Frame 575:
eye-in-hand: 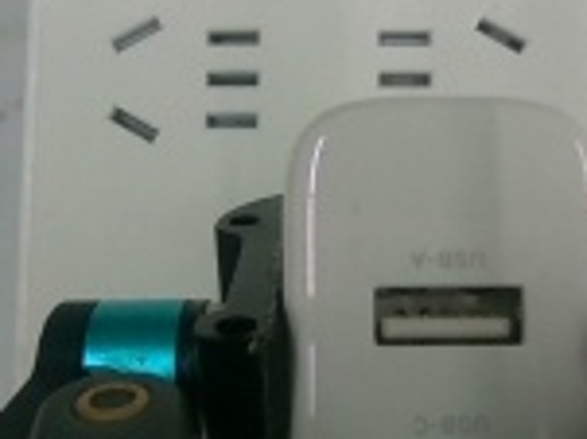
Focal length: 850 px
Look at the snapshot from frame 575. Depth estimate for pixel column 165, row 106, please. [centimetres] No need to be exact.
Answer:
Estimated at 13 cm.
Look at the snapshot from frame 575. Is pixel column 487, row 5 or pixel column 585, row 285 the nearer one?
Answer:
The closer one is pixel column 585, row 285.
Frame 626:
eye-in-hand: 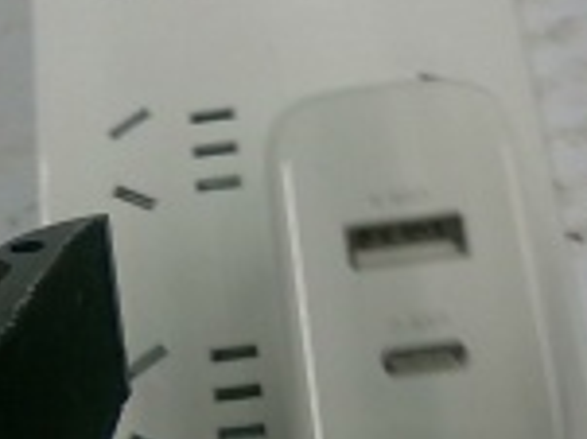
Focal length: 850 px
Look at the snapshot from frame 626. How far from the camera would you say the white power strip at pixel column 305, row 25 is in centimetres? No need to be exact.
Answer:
Roughly 15 cm.
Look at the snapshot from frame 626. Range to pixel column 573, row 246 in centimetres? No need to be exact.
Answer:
About 17 cm from the camera.
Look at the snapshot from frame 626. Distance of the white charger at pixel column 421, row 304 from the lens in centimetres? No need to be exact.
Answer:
The camera is 13 cm from the white charger at pixel column 421, row 304.
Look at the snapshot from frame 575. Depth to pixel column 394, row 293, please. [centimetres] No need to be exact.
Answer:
It's roughly 9 cm from the lens.
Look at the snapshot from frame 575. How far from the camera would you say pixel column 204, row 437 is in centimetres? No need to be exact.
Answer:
The depth is 9 cm.
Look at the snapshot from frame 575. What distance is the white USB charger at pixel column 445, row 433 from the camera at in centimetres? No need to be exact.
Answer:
The depth is 9 cm.
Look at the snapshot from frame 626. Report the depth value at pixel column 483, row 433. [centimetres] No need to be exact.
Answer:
It's 13 cm away.
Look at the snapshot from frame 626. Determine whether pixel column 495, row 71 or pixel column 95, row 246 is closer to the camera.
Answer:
pixel column 95, row 246
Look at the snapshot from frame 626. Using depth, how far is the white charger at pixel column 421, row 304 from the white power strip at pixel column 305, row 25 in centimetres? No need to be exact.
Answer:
Around 5 cm.
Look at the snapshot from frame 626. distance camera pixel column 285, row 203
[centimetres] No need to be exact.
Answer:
Roughly 14 cm from the viewpoint.
